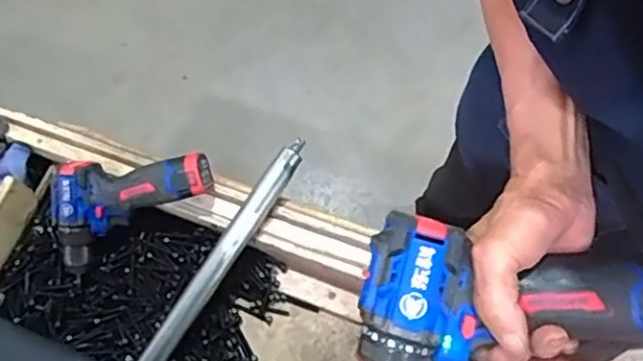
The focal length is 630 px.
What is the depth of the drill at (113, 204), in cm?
78.1
